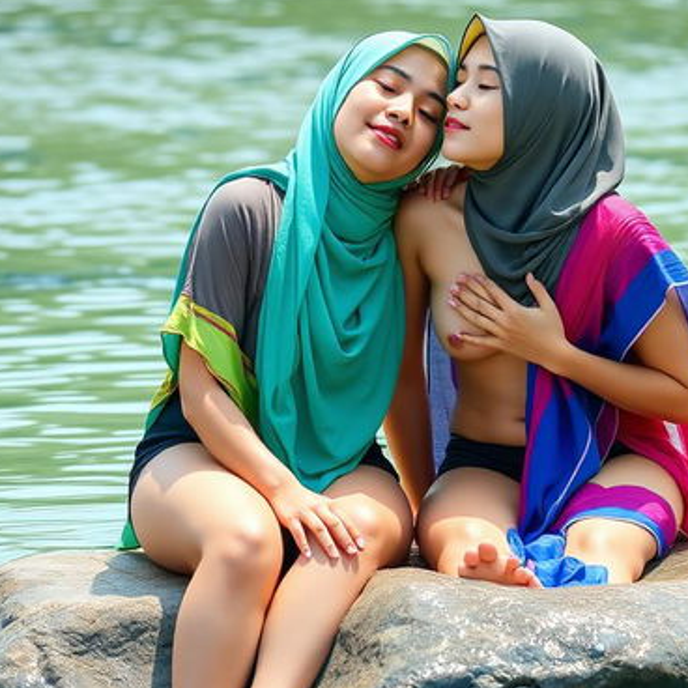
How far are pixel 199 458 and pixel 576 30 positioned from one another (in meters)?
25.6

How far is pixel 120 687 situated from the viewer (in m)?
12.7

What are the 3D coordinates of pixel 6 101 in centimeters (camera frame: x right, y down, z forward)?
(-223, -160, 3402)

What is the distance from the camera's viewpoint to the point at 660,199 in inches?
1060

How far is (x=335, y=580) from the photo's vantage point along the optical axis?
1249cm

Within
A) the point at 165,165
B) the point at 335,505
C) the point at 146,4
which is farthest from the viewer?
the point at 146,4

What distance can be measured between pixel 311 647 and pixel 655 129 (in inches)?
740

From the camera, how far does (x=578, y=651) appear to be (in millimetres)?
11705

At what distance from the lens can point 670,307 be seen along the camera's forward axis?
12.9 metres

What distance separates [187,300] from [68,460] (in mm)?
5146

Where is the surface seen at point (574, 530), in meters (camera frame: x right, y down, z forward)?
(0.58, 0.47, 12.86)

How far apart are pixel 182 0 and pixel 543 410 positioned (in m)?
31.3

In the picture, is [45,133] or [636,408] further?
[45,133]

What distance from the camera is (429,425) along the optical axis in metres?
13.9

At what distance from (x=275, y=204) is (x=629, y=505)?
120 centimetres

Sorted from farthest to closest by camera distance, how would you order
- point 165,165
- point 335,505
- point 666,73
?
point 666,73 → point 165,165 → point 335,505

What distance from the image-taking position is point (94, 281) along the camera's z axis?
24.1m

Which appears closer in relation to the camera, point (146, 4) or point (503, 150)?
point (503, 150)

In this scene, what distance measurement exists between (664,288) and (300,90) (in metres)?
20.8

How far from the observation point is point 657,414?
43.1 feet

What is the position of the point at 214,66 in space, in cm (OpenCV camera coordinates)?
(-93, -198, 3667)

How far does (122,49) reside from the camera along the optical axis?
38460mm

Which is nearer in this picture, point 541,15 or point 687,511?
point 687,511
